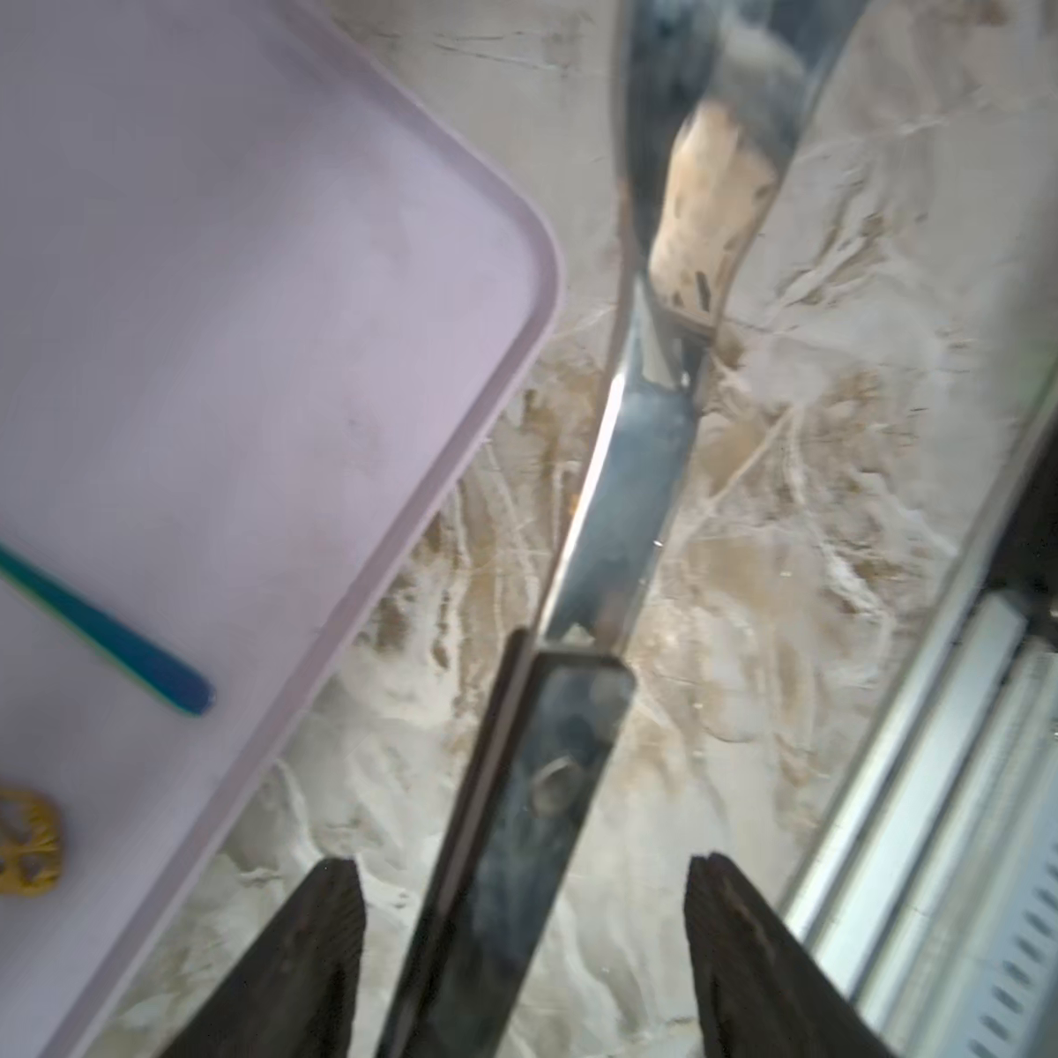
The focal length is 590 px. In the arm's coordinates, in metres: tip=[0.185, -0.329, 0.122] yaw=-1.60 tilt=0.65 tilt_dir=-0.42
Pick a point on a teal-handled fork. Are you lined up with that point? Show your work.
Teal-handled fork: at (143, 659)
Where the gripper would land if it went straight down: (441, 749)
Gap right in the picture ≈ -0.089 m
Gap up in the picture ≈ 0.029 m
Picture right, in the arm's axes = (cos(yaw), sin(yaw)) = (cos(-1.60), sin(-1.60)) = (-0.029, -1.000)
Picture up, in the arm's axes = (-sin(yaw), cos(yaw)) = (1.000, -0.029)
Move = gap right × picture right + gap up × picture up = -0.089 × (-0.029, -1.000) + 0.029 × (1.000, -0.029) = (0.032, 0.088) m
Goal = tip + move = (0.185, -0.329) + (0.032, 0.088) = (0.217, -0.241) m
Length of the move = √(0.032² + 0.088²) = 0.094 m
Lined up (within 0.02 m)? 0.094 ≥ 0.02, so no
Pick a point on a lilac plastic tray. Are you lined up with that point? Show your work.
Lilac plastic tray: at (113, 251)
Where the gripper would land if it went straight down: (441, 749)
Gap right in the picture ≈ -0.104 m
Gap up in the picture ≈ 0.145 m
Picture right, in the arm's axes = (cos(yaw), sin(yaw)) = (cos(-1.60), sin(-1.60)) = (-0.029, -1.000)
Picture up, in the arm's axes = (-sin(yaw), cos(yaw)) = (1.000, -0.029)
Move = gap right × picture right + gap up × picture up = -0.104 × (-0.029, -1.000) + 0.145 × (1.000, -0.029) = (0.148, 0.100) m
Goal = tip + move = (0.185, -0.329) + (0.148, 0.100) = (0.333, -0.229) m
Length of the move = √(0.148² + 0.100²) = 0.179 m
Lined up (within 0.02 m)? 0.179 ≥ 0.02, so no
